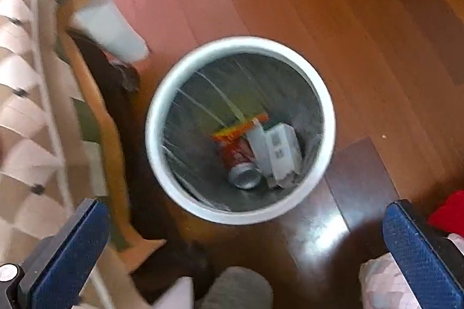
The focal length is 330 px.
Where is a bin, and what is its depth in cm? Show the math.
Location: (162, 167)
Edge pixels: (145, 131), (335, 131)
Apparent size = 335 − 145 = 190 px
True size ≈ 25.4 cm
Distance from the camera = focal length × true size / apparent size = 330 × 25.4 / 190 = 44.1 cm
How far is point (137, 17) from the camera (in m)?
0.84
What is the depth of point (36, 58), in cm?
37.9
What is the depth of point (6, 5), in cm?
36.4
